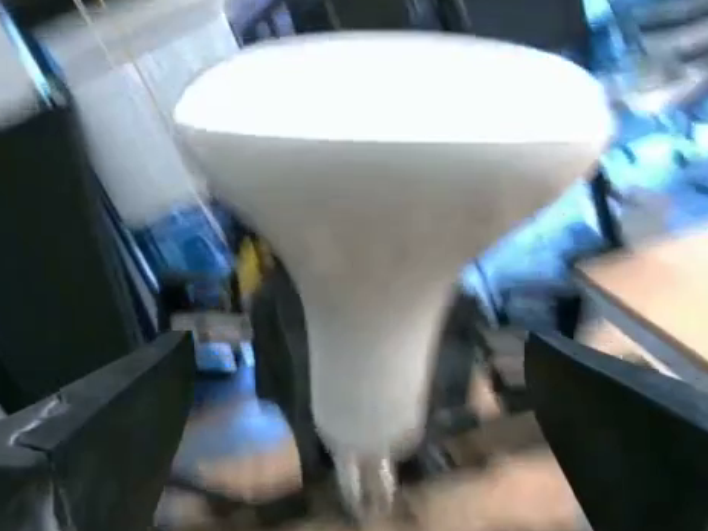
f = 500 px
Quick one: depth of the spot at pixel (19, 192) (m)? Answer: 2.35
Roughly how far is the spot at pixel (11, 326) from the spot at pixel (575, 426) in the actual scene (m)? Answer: 3.04
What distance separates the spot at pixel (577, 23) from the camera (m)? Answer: 2.20
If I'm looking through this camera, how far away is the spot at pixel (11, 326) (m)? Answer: 2.48
